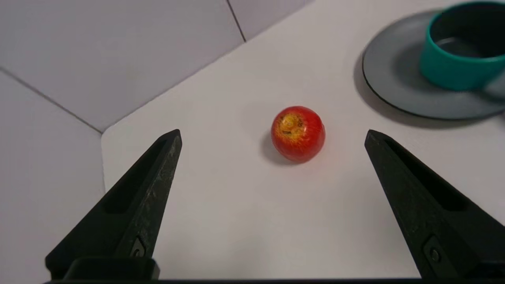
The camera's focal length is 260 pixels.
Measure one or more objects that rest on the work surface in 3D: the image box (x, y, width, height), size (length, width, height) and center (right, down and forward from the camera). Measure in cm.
- red apple: [271, 106, 54, 57], [7.0, 6.3, 7.1], [7.0, -0.2, 37.5] cm

